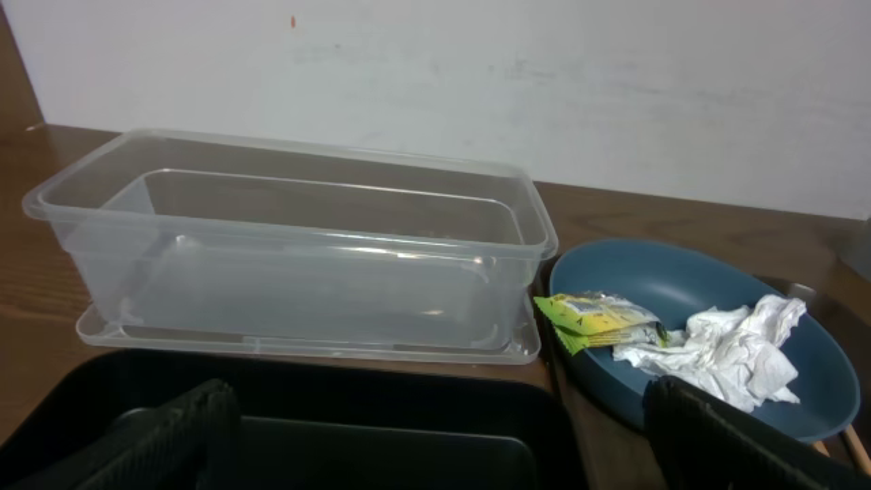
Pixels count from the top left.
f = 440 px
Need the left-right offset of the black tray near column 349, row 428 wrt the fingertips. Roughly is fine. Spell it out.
Two inches left.

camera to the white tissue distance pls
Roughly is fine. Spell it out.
Twelve inches.

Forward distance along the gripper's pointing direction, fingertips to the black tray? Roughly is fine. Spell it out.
Five inches.

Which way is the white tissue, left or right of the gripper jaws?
Right.

